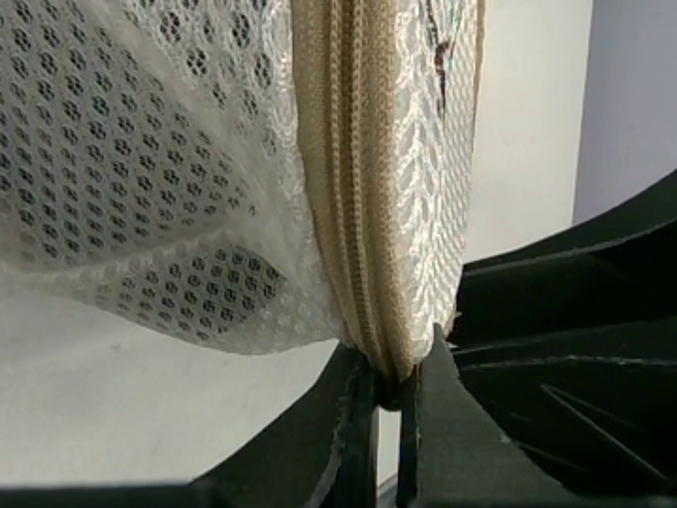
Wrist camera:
**Question:** Tell me the distance from the camera to the laundry bag @ (78,38). Round it.
**Answer:** About 13 centimetres.

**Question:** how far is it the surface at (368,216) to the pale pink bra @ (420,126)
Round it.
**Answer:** The camera can't see the pale pink bra from here.

